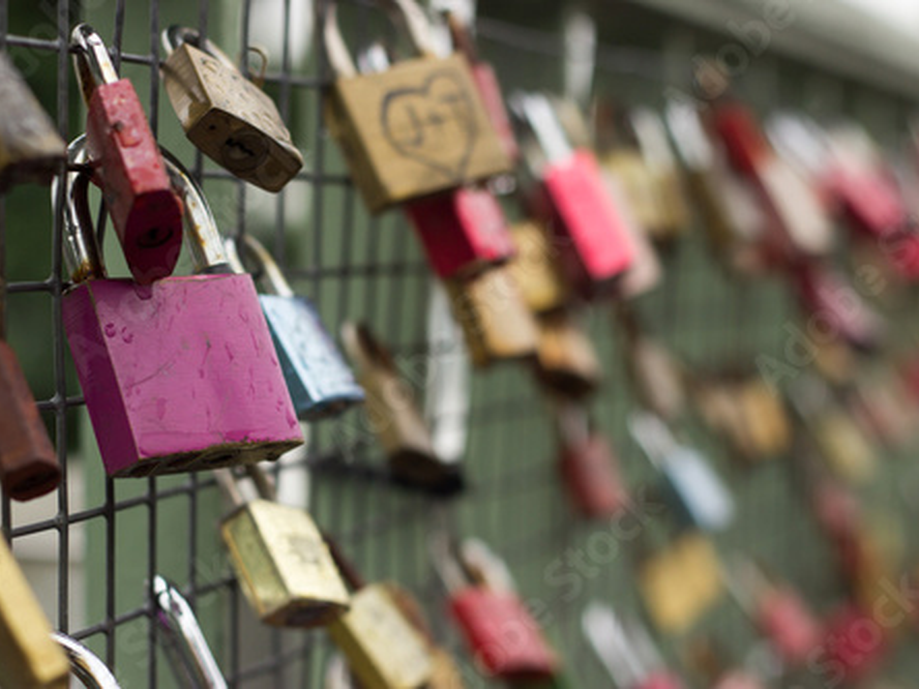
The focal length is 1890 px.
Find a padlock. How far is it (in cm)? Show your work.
Position in the image: (174, 354)
Edges: (71, 147), (232, 462)
Apparent span = √((232 − 71)² + (462 − 147)²) = 354 px
Physical span ≈ 7.6 cm
Depth = focal length × physical span ÷ apparent span = 1890 × 7.6 ÷ 354 = 40.6 cm
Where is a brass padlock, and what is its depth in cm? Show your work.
Position in the image: (226, 112)
Edges: (162, 34), (286, 183)
Apparent span = √((286 − 162)² + (183 − 34)²) = 194 px
Physical span ≈ 4.3 cm
Depth = focal length × physical span ÷ apparent span = 1890 × 4.3 ÷ 194 = 41.9 cm
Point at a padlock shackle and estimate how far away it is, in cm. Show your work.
Position in the image: (90, 61)
Edges: (81, 25), (87, 104)
Apparent span = √((87 − 81)² + (104 − 25)²) = 79 px
Physical span ≈ 1.7 cm
Depth = focal length × physical span ÷ apparent span = 1890 × 1.7 ÷ 79 = 40.7 cm
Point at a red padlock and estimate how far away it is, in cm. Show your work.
Position in the image: (127, 164)
Edges: (83, 25), (164, 276)
Apparent span = √((164 − 83)² + (276 − 25)²) = 264 px
Physical span ≈ 5.4 cm
Depth = focal length × physical span ÷ apparent span = 1890 × 5.4 ÷ 264 = 38.7 cm
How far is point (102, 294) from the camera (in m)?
0.40
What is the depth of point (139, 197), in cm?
38.2
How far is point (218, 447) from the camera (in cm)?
40.5
